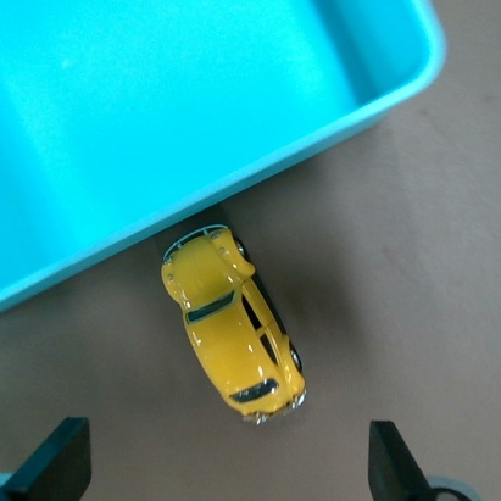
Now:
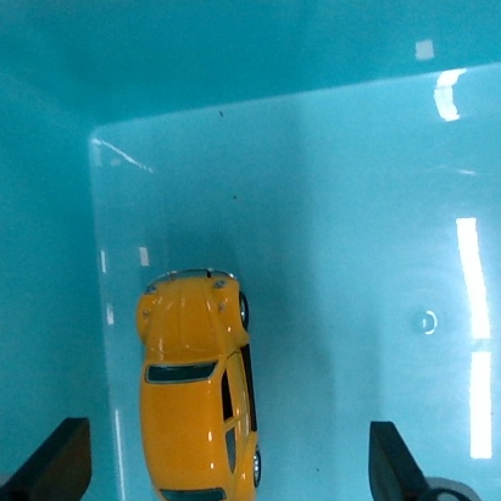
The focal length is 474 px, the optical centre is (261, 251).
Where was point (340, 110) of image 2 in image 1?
out of view
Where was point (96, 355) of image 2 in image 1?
out of view
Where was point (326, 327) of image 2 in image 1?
[9, 94]
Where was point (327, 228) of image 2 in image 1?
out of view
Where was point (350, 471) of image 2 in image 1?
[59, 186]
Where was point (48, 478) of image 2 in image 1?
on the gripper
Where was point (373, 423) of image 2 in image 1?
on the gripper
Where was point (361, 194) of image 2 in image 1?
out of view
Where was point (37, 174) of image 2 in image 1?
out of view
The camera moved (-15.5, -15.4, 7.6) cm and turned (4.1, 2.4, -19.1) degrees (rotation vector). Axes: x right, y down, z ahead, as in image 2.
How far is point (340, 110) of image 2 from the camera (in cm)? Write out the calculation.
Same point in image 1: out of view, so can't triangulate
Depth ≈ 20.7 cm
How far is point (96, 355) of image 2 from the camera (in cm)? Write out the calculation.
Same point in image 1: out of view, so can't triangulate
Depth ≈ 21.4 cm
